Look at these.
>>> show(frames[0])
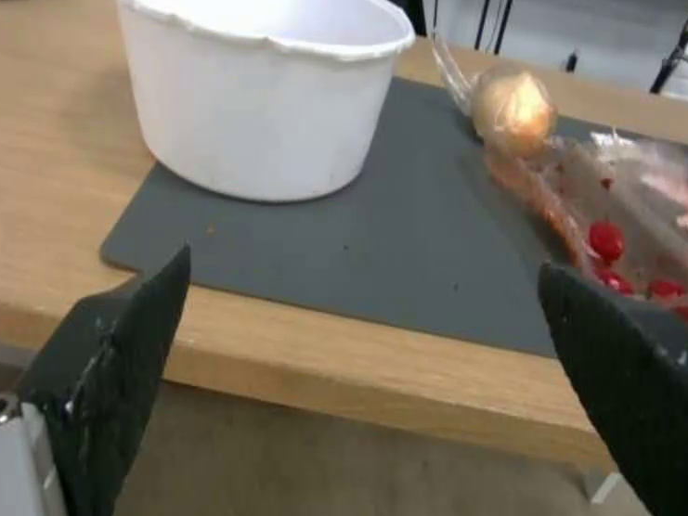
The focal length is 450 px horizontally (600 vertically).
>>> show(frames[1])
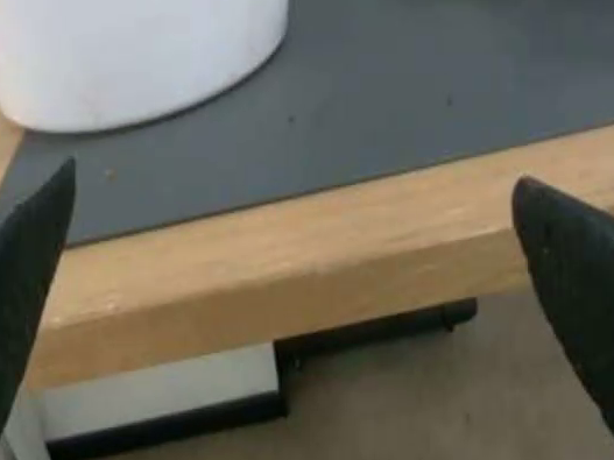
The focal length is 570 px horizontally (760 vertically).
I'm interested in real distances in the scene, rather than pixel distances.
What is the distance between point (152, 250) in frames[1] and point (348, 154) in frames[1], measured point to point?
Roughly 9.2 centimeters.

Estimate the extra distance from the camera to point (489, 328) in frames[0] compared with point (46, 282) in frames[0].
Roughly 4.2 centimeters.

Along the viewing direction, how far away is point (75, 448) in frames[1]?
Roughly 112.4 centimeters.

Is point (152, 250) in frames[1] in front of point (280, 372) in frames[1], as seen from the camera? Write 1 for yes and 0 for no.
1

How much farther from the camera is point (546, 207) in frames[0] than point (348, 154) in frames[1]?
12.7 centimeters.

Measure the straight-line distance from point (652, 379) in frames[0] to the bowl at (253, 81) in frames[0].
Roughly 24.3 centimeters.

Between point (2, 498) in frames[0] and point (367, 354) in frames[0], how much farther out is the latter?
Roughly 19.1 centimeters.

